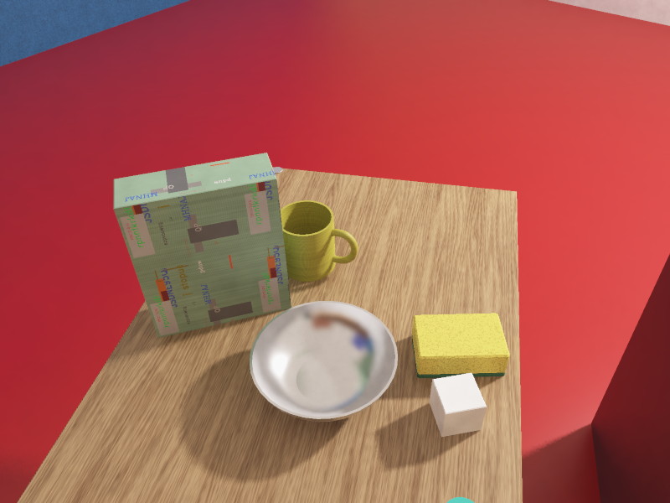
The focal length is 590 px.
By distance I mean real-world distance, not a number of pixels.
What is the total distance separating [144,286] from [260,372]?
0.173 m

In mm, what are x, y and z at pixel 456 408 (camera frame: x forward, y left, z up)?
(612, -126, -164)

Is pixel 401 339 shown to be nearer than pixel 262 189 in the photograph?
No

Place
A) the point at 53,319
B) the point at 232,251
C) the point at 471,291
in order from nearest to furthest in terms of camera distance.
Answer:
the point at 232,251, the point at 471,291, the point at 53,319

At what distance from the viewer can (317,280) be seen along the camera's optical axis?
0.827 metres

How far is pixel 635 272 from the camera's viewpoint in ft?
5.592

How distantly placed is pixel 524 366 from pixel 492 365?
85.3 cm

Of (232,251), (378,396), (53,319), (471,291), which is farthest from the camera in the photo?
(53,319)

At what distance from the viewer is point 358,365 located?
707 mm

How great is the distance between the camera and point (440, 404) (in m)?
0.624

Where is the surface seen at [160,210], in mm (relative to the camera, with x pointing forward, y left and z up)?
(634, 189, 45)

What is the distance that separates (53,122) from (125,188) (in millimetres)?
2134

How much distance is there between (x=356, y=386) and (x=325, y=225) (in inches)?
9.90

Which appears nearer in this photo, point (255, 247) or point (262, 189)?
point (262, 189)

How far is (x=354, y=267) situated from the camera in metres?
0.844

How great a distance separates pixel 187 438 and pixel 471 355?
33.1 cm

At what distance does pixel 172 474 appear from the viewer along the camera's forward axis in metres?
0.615

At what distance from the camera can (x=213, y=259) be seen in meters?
0.698

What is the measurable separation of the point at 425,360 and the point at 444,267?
0.202 metres

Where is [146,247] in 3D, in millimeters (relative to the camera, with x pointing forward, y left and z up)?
(660, 212, 4)

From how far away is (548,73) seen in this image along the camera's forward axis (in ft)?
8.870

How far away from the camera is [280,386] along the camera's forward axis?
0.682 m

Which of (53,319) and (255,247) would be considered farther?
(53,319)
